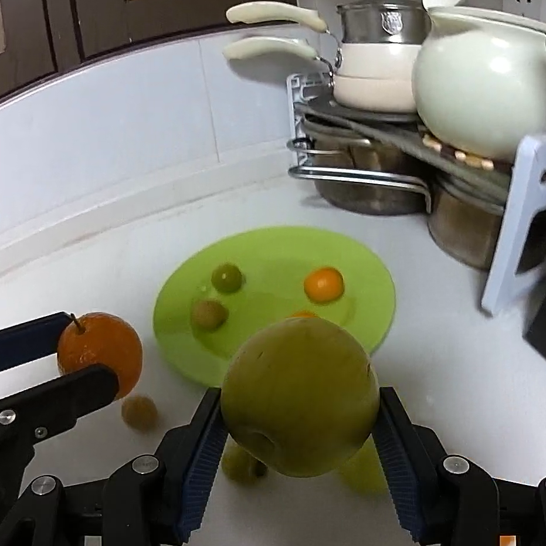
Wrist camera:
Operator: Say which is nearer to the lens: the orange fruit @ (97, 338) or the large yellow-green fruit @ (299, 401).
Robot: The large yellow-green fruit is closest.
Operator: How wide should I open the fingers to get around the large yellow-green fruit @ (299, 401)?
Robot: Around 47 millimetres across.
